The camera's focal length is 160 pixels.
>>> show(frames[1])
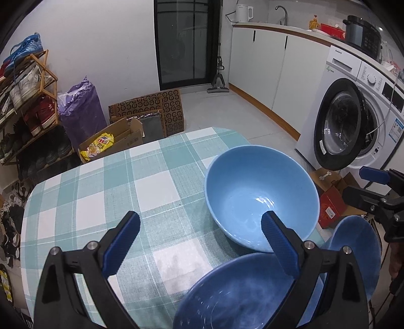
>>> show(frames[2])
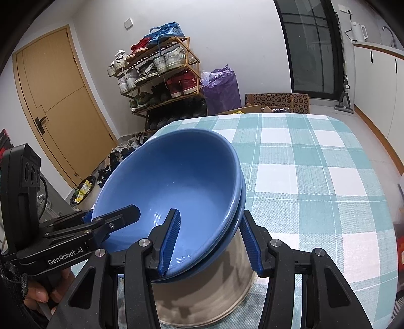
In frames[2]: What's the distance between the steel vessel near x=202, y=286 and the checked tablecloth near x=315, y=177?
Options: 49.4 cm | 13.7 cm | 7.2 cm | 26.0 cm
26.0 cm

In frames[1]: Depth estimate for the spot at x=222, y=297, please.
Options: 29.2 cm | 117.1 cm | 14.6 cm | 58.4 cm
14.6 cm

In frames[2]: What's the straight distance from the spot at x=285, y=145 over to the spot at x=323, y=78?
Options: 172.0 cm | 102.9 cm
172.0 cm

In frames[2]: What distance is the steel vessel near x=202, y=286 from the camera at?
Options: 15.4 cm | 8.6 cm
15.4 cm

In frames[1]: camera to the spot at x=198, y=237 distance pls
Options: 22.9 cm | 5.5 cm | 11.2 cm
22.9 cm

